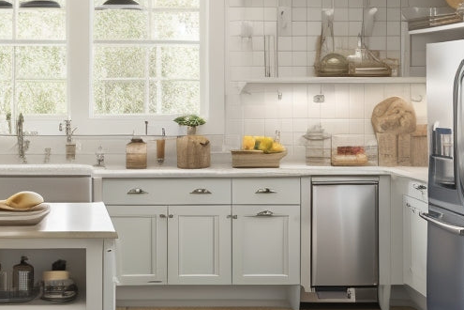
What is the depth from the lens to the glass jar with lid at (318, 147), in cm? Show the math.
Opposite edges: (317, 124), (317, 165)
Real span across the line of sight ≈ 29.3 cm
Apparent span = 165 - 124 = 41 px
Focal length ≈ 940 px
Depth = focal length × real span / apparent span = 940 × 29.3 / 41 = 671.8 cm
